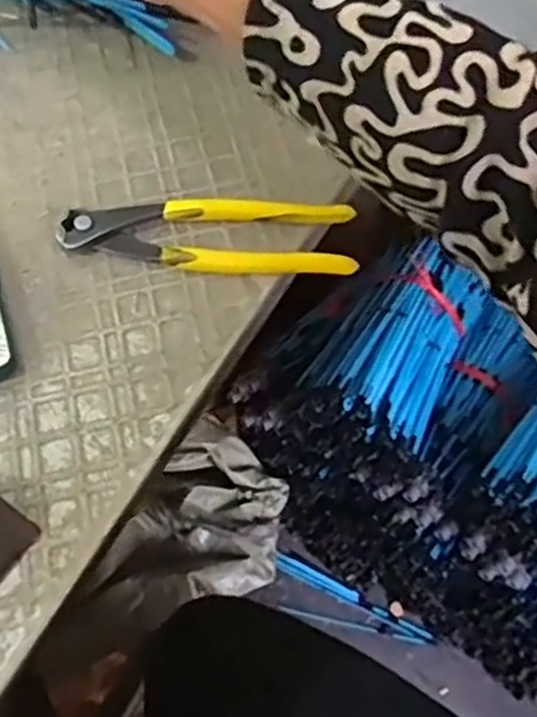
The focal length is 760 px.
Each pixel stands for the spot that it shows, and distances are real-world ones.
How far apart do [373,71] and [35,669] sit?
3.099ft

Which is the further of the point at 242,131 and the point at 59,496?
the point at 242,131

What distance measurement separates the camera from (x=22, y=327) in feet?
1.328

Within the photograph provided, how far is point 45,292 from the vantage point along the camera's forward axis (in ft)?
1.365

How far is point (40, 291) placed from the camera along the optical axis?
1.363 feet

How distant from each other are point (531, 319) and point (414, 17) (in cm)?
13.1

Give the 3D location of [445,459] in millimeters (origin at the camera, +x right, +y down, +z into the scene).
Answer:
(173, 94, 788)

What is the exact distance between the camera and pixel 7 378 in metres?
0.394

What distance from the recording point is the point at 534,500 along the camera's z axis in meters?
0.694

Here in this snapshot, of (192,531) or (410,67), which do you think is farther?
(192,531)

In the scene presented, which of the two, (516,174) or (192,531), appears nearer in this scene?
(516,174)

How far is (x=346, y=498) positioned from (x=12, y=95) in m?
0.604

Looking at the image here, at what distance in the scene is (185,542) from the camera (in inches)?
38.82

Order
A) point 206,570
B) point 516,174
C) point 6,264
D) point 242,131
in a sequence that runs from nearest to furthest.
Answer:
point 516,174
point 6,264
point 242,131
point 206,570

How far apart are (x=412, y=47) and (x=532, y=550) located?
0.547 m

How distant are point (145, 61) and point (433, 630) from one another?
0.871m

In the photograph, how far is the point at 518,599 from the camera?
0.848 m

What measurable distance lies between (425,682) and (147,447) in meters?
0.813

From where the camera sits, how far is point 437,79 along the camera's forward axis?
293 mm

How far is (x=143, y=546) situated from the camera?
984 mm

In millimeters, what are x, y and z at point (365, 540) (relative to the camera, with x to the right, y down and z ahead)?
(111, 206, 951)

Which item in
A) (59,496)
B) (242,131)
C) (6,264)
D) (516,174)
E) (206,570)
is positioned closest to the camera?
(516,174)

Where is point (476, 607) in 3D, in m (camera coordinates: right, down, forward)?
(0.231, 0.272, 0.931)
